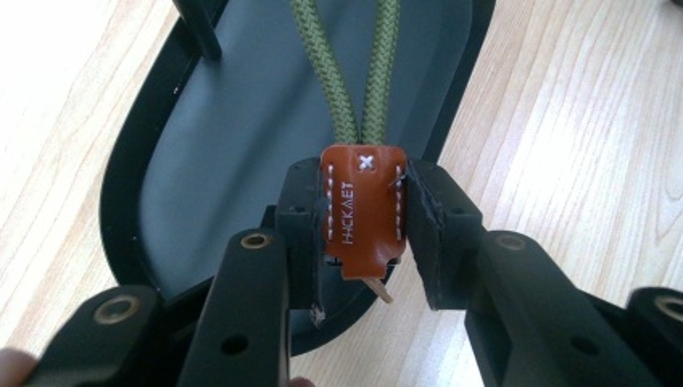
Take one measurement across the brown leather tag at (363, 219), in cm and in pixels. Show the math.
Actual size ~ 4.0 cm
Opposite edges: (363, 145), (363, 278)
Apparent size = 278 - 145 = 133 px
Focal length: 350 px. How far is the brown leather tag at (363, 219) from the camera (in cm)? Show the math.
Depth = focal length * actual size / apparent size = 350 * 4.0 / 133 = 10.5 cm
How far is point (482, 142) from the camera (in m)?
0.221
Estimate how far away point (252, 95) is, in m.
0.211
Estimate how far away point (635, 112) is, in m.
0.233
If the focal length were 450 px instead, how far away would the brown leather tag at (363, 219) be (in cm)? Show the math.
Depth = focal length * actual size / apparent size = 450 * 4.0 / 133 = 13.5 cm
